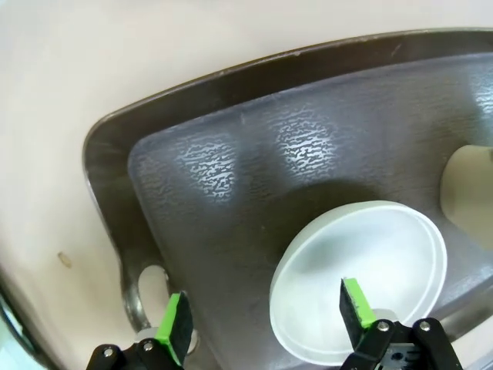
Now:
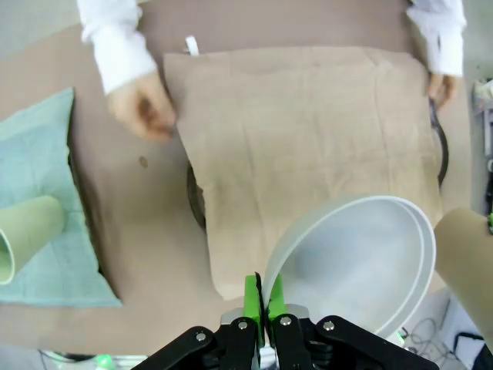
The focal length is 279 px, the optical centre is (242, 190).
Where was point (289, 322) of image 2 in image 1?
on the gripper
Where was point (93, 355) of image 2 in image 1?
out of view
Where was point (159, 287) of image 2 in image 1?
out of view
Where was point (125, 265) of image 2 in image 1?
out of view
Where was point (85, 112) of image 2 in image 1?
out of view
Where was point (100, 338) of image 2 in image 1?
out of view
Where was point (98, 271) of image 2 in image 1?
out of view
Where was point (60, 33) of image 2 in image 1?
out of view
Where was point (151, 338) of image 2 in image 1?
out of view
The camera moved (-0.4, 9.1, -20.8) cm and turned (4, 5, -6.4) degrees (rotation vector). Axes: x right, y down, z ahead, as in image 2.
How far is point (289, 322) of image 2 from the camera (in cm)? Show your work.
In image 1: it moves with the camera, so can't triangulate
Estimated depth ≈ 9.7 cm
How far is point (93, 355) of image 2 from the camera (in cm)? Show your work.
In image 1: out of view, so can't triangulate
Estimated depth ≈ 42.1 cm
